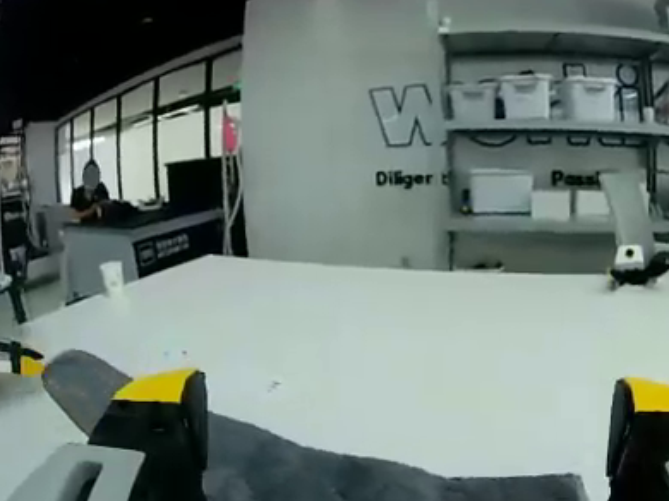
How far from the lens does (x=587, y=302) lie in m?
0.625

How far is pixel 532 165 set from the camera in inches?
86.03

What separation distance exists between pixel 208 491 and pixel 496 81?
103.04 inches

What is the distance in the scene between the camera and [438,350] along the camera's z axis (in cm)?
55.4

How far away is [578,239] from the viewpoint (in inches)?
82.72

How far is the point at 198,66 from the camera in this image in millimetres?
3647

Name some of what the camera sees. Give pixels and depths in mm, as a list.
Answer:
- wall lettering (421, 112): 2420 mm

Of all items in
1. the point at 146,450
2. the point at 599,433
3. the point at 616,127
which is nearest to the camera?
the point at 146,450

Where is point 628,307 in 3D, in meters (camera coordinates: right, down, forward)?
(0.589, 0.137, 0.557)

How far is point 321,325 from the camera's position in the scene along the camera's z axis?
0.691m

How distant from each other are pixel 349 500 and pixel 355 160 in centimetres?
258.4

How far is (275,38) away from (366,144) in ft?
3.903

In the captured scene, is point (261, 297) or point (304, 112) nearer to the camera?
point (261, 297)

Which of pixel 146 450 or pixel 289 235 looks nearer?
pixel 146 450

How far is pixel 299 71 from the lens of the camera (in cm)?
258.2

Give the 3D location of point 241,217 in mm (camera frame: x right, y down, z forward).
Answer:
(-826, -278, 3113)

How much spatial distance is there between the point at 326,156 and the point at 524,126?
4.940ft

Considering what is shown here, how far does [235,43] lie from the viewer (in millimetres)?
3375
